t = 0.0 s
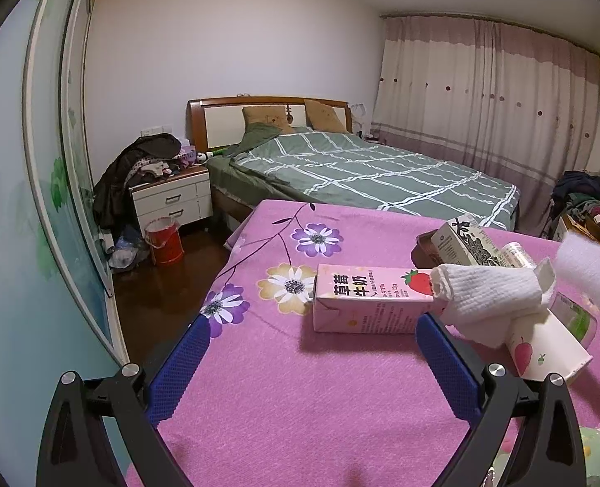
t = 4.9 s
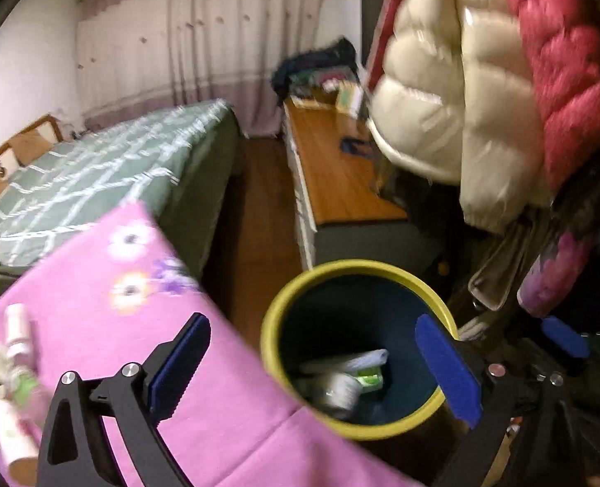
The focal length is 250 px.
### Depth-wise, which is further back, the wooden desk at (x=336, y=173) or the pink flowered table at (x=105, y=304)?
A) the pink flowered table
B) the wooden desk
B) the wooden desk

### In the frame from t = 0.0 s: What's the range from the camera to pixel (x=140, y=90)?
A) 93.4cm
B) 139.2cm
B) 139.2cm

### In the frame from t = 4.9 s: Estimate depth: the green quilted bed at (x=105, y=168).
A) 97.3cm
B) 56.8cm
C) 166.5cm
A) 97.3cm

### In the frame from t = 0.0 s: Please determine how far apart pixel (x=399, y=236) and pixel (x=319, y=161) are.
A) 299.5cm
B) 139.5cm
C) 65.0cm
B) 139.5cm

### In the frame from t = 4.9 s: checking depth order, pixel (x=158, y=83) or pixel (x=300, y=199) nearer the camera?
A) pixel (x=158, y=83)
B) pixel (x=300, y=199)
B) pixel (x=300, y=199)

